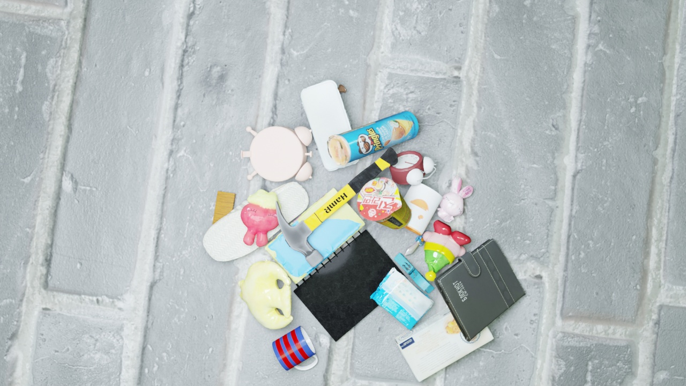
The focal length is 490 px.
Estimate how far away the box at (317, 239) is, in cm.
117.3
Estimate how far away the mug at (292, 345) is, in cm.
116.6
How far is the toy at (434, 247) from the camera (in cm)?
116.7
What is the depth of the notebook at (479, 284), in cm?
115.4
